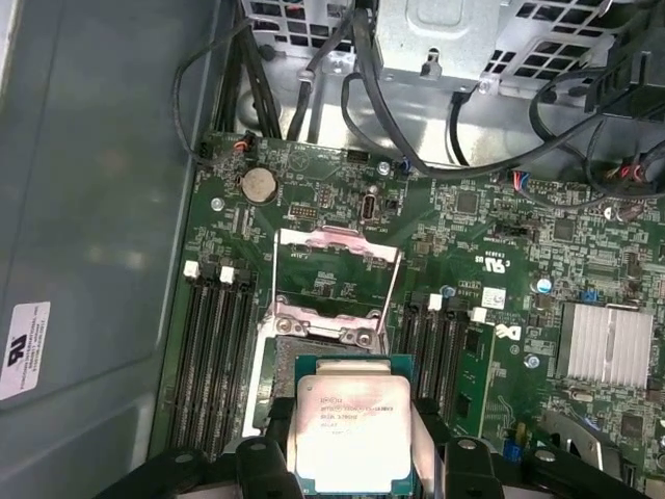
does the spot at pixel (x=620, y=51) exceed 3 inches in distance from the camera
Yes.
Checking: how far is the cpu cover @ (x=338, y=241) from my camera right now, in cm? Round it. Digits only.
24
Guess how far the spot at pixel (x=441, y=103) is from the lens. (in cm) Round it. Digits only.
26
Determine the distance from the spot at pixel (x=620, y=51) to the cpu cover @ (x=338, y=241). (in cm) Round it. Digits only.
16
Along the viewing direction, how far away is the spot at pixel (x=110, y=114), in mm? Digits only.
156
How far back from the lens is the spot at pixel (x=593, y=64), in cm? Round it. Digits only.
23
